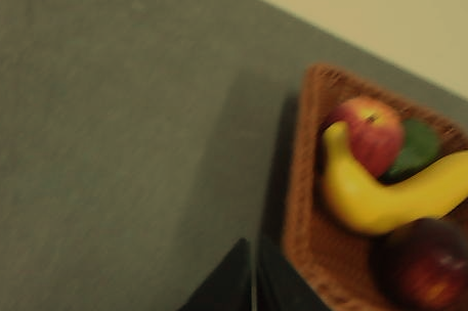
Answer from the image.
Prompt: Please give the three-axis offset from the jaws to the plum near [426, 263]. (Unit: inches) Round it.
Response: 4 inches right, 4 inches down, 6 inches forward.

